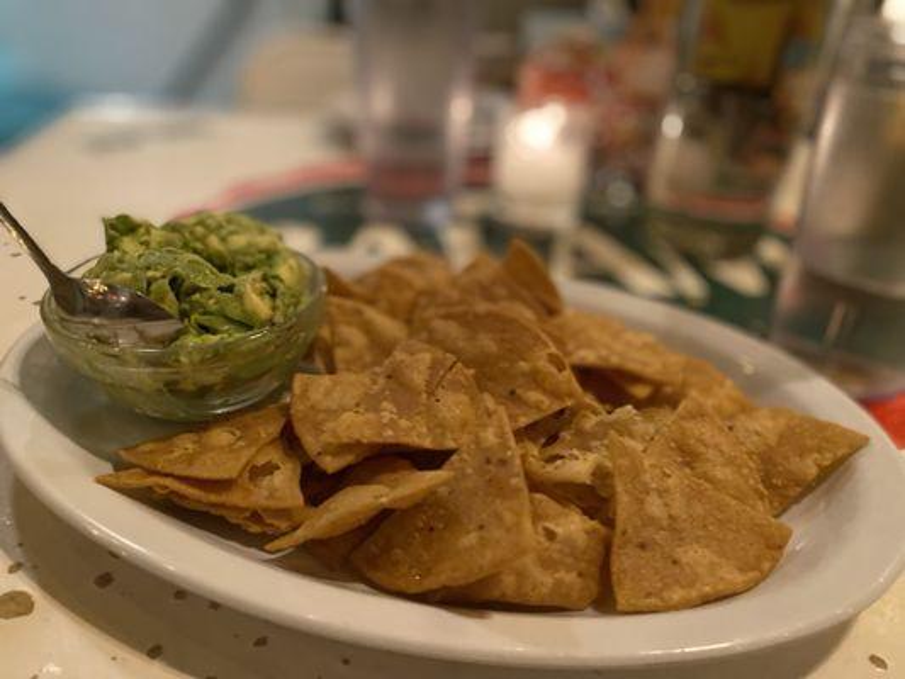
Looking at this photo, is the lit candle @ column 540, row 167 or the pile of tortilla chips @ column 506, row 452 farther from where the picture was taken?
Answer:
The lit candle.
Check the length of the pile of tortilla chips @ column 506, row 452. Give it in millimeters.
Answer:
Around 232 millimeters.
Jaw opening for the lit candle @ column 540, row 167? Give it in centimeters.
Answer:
Around 5.2 centimeters.
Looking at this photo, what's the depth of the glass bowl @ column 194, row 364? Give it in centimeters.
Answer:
Around 43.4 centimeters.
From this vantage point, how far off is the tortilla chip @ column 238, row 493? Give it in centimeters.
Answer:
Around 41.7 centimeters.
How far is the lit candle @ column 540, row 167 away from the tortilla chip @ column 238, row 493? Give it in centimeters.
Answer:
Around 38.5 centimeters.
